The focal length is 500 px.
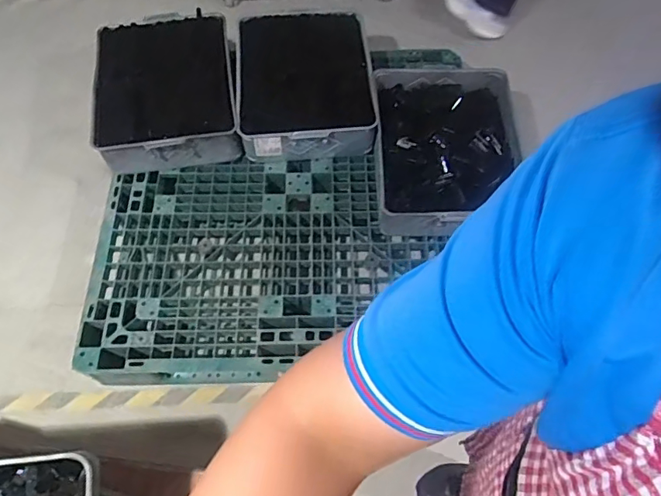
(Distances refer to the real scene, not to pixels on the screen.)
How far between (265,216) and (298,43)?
1.563 feet

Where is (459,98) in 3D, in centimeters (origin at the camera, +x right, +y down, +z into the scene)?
(34.7, -40.0, 135.2)

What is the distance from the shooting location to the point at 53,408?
4.079ft

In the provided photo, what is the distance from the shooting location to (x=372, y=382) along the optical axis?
11.01 inches

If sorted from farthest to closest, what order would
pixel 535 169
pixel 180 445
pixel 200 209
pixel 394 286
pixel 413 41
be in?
pixel 413 41 > pixel 200 209 > pixel 180 445 > pixel 394 286 > pixel 535 169

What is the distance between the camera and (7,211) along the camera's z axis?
1512mm

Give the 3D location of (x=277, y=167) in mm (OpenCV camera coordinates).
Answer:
(-149, -226, 1407)

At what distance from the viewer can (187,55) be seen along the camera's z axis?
1356mm

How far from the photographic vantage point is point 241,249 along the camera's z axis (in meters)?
1.334

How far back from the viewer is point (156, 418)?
122.5cm

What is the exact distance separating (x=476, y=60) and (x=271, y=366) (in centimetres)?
128.3

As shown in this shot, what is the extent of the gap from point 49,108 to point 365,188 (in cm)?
107.1

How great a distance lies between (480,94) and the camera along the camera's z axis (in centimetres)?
136.7

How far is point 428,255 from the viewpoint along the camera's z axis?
4.324 feet

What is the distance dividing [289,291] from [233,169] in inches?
14.86

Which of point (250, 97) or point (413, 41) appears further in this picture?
point (413, 41)

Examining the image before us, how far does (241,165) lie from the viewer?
4.559 feet

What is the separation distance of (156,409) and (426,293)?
3.764ft

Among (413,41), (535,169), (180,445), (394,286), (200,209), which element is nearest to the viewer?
(535,169)

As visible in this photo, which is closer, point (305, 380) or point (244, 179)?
point (305, 380)

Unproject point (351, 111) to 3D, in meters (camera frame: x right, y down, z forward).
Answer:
(0.058, -0.380, 1.403)

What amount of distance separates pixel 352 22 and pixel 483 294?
1.287 meters

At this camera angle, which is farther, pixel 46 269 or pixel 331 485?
pixel 46 269
